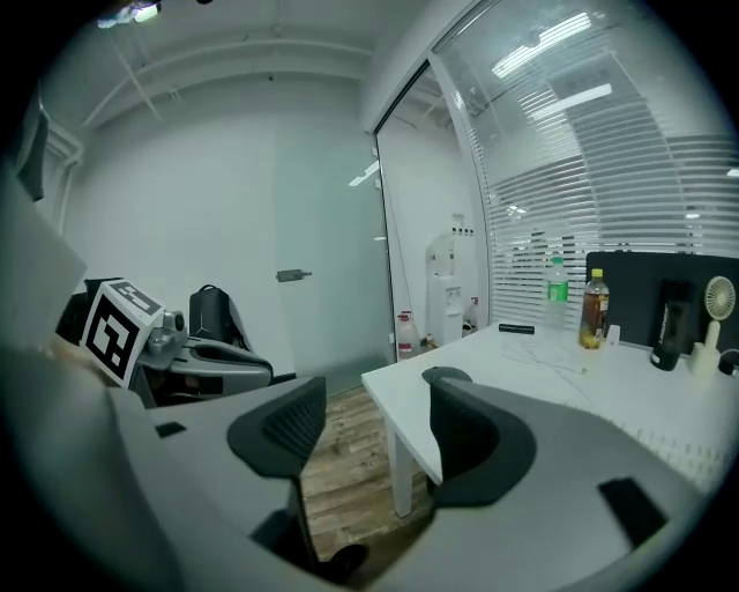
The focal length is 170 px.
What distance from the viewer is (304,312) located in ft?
3.93

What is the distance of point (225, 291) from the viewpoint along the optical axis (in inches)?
46.85

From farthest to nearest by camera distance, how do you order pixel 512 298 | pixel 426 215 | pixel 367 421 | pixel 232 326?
pixel 426 215
pixel 232 326
pixel 367 421
pixel 512 298

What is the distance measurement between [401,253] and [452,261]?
582 mm

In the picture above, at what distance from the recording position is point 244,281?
125.7 centimetres

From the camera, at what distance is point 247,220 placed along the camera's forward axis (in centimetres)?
109.2

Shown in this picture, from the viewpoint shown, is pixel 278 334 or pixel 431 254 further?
pixel 431 254

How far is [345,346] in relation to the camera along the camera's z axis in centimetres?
136.4

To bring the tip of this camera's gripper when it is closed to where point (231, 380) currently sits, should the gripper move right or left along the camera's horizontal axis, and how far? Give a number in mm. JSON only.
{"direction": "left", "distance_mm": 125}

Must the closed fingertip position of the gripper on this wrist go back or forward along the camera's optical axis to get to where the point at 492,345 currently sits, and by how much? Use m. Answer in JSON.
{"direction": "forward", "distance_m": 0.322}

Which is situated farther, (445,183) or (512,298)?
(445,183)

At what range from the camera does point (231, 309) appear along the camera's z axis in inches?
48.77

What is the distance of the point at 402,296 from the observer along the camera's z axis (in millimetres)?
1873

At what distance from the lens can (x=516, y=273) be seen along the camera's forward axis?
0.56m

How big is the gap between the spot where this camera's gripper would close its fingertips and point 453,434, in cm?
6.2

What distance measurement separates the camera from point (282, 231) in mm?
1091

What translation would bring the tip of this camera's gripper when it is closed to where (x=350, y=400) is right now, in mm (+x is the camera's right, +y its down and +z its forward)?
(-185, 826, 1202)

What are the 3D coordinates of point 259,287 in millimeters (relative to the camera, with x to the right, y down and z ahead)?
(-961, -58, 1315)

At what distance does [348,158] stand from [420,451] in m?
1.72

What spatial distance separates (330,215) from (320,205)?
4.32 inches

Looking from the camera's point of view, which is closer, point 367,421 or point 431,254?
point 367,421

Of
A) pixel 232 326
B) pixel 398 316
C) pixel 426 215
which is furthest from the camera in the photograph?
pixel 426 215

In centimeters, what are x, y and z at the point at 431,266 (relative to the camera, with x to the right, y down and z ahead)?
(67.3, -32.4, 197.1)

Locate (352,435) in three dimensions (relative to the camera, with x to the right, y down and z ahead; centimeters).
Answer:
(-13.7, 92.5, 96.0)

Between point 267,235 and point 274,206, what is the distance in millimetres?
224

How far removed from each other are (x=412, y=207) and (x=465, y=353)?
186.0 centimetres

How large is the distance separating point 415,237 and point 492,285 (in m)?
1.38
